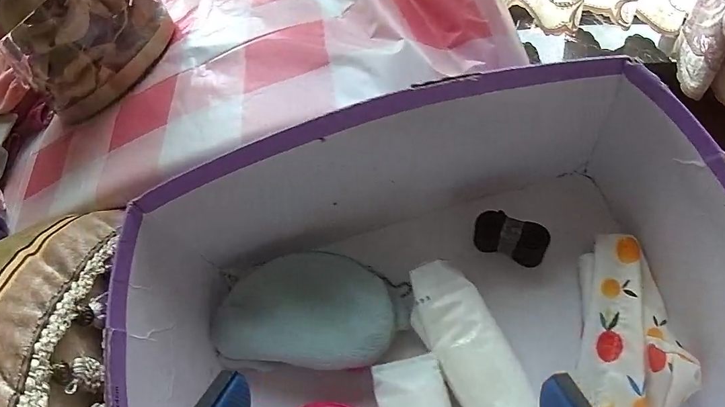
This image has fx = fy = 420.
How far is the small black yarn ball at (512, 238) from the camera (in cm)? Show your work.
Actual size: about 4.9 cm
Endpoints: (474, 225), (547, 250)
Size in the image = sqrt((547 - 474)^2 + (250 - 225)^2) = 77 px
Distance from the camera = focal length * actual size / size in the image = 420 * 4.9 / 77 = 26.7 cm
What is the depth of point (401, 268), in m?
0.277
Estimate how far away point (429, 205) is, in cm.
28.2
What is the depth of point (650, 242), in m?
0.235
